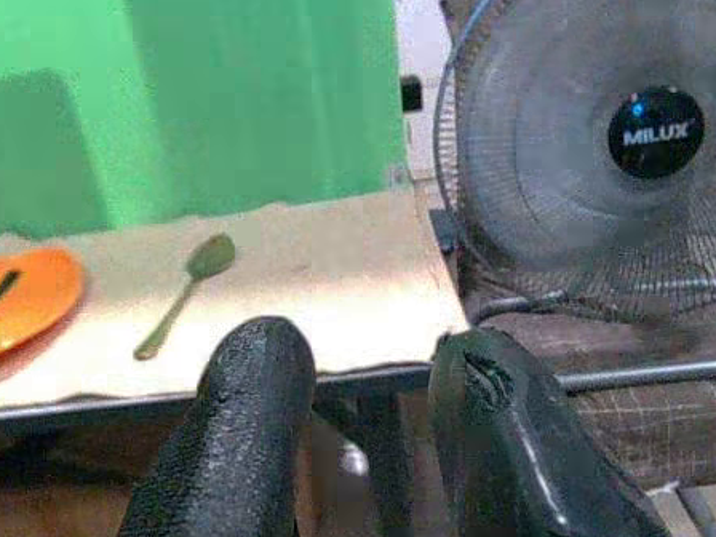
Query: depth check: the spot at pixel (333, 117) vs the spot at pixel (604, 234), which is farther
Result: The spot at pixel (604, 234)
Query: The spot at pixel (491, 440) to the spot at pixel (151, 192), how far, in mm? A rough figure will do.
Result: 633 millimetres
Query: What's the range from the camera to the spot at pixel (566, 195), in mm? A rough figure will do.
Result: 778 millimetres
